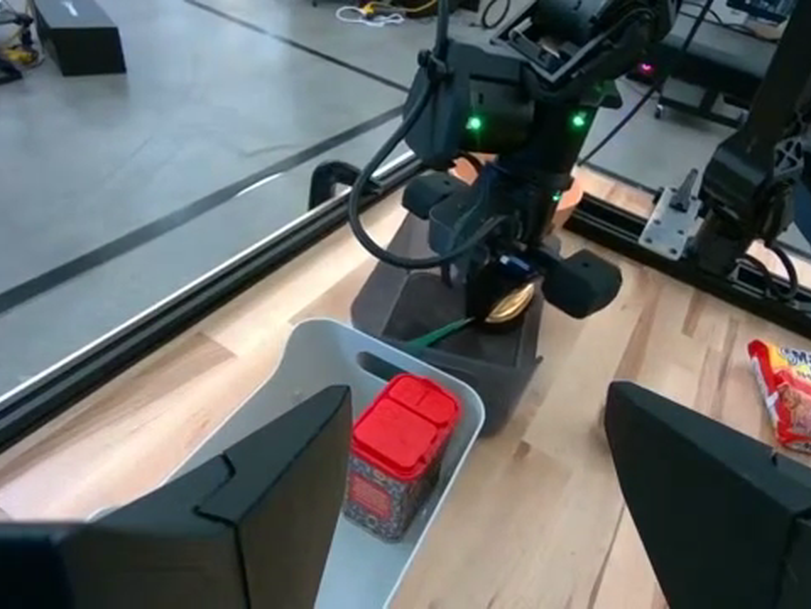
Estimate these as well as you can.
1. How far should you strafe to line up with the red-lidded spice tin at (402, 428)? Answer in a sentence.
In the left-right direction, the red-lidded spice tin is displaced from the claw by 2.7 cm to the left.
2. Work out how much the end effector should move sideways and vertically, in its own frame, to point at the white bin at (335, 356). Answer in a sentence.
To line the gripper up with the white bin at (335, 356) in its own frame, it should move 7.9 cm to the left and 10.6 cm down.
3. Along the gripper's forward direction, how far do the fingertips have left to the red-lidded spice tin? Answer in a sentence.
Depth-wise, along the approach, the red-lidded spice tin lies in front of the fingers by 17.0 cm.
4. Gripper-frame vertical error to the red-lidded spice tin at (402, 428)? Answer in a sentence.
In gripper coordinates, the vertical correction needed to align with the red-lidded spice tin at (402, 428) is 11.3 cm down.
